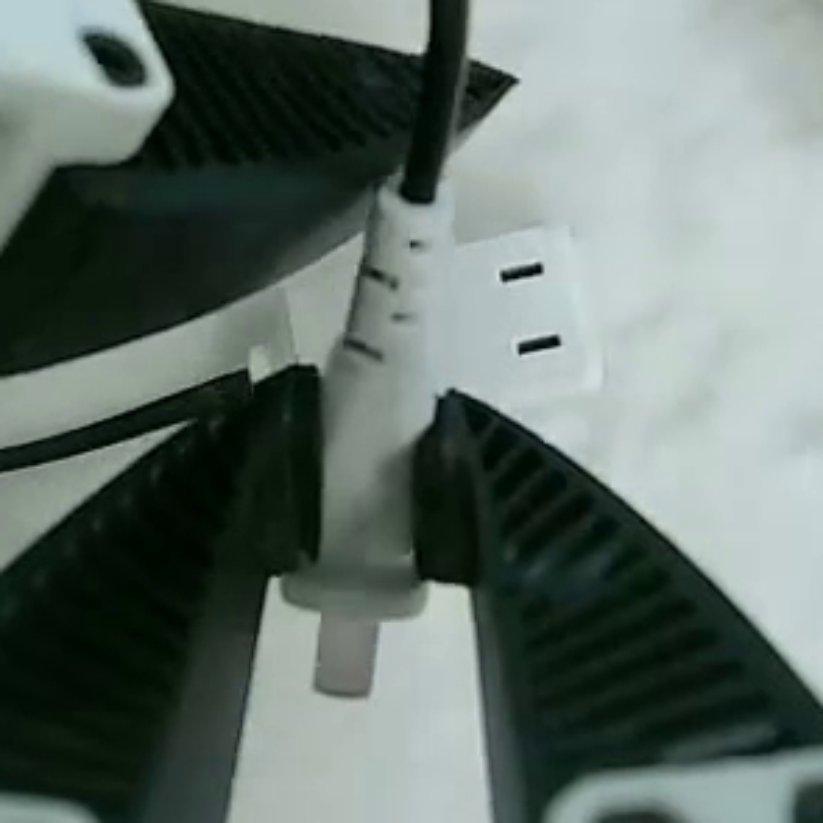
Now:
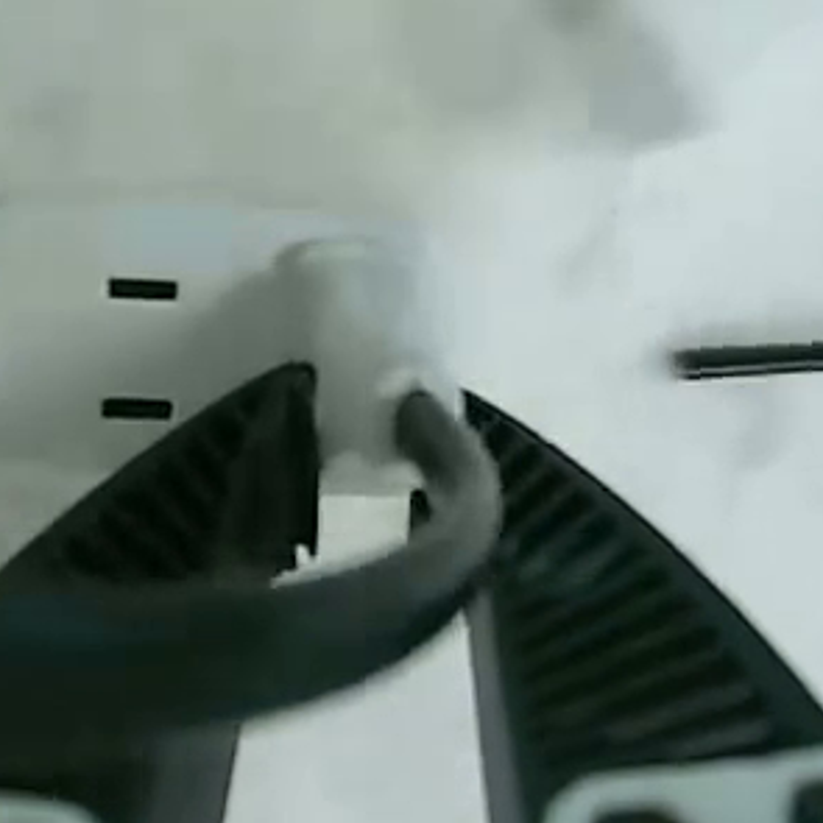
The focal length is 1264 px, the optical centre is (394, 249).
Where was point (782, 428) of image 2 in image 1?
out of view
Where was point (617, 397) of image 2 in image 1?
out of view
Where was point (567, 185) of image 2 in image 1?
out of view
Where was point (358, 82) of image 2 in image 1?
[737, 122]
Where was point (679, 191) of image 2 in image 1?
out of view
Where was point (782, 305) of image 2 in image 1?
out of view
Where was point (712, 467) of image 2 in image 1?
out of view
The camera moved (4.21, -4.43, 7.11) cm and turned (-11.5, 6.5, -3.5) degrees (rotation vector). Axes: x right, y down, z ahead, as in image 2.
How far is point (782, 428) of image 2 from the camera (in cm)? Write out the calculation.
Same point in image 1: out of view, so can't triangulate
Depth by eye ≈ 15.0 cm
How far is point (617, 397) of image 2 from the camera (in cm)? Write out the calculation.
Same point in image 1: out of view, so can't triangulate
Depth by eye ≈ 14.9 cm
